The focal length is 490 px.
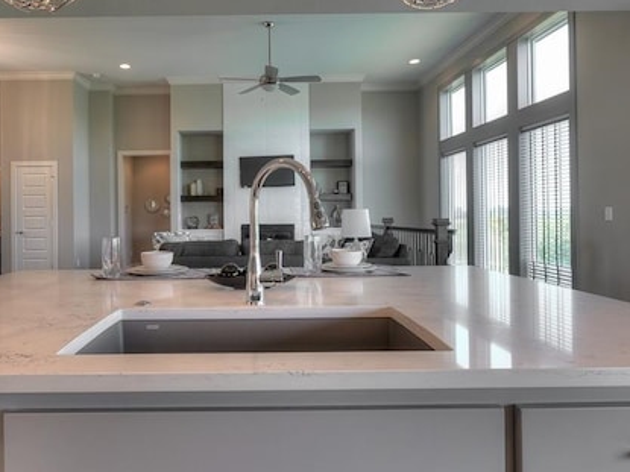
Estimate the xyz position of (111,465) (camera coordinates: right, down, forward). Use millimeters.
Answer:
(-322, 361, 753)

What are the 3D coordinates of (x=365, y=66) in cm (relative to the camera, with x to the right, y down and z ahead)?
(75, -263, 756)

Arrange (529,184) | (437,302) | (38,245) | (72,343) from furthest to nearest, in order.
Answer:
(38,245) → (529,184) → (437,302) → (72,343)

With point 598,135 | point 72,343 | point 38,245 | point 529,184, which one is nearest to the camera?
point 72,343

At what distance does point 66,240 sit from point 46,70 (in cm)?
254

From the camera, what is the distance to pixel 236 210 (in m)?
7.82

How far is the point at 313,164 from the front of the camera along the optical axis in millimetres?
8372

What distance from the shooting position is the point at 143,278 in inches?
72.7

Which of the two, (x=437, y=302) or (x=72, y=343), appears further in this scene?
(x=437, y=302)

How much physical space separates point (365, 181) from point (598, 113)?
451cm

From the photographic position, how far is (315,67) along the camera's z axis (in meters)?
7.44

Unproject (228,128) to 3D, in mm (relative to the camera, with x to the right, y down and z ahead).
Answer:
(-1432, -1773, 7811)

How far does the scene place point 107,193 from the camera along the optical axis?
792 centimetres

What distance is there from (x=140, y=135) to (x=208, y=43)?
110 inches

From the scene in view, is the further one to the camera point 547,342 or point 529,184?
point 529,184

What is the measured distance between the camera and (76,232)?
7047 mm

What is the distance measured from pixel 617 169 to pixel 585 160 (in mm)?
339

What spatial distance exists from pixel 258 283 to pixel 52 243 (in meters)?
6.75

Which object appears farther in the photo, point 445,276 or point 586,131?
point 586,131

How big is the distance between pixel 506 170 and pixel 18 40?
6.14 metres

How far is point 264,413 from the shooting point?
782 mm

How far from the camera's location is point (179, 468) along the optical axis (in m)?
0.77

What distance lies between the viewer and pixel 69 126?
6898mm
